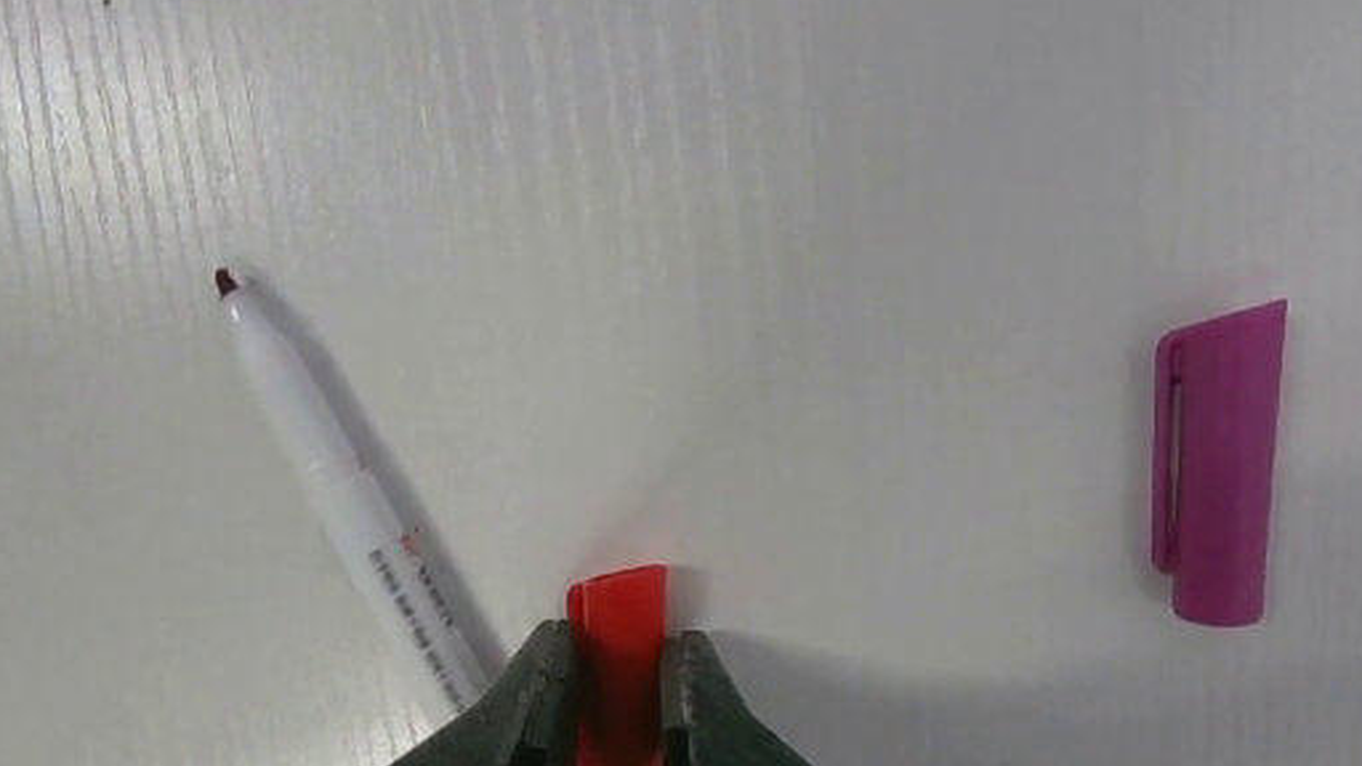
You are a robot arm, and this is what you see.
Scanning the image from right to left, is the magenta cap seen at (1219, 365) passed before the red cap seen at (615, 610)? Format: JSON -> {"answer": "yes"}
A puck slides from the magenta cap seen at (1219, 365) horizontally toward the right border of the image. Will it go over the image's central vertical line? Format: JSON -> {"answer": "no"}
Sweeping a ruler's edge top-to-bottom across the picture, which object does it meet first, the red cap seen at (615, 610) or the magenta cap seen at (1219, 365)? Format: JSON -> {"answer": "the magenta cap"}
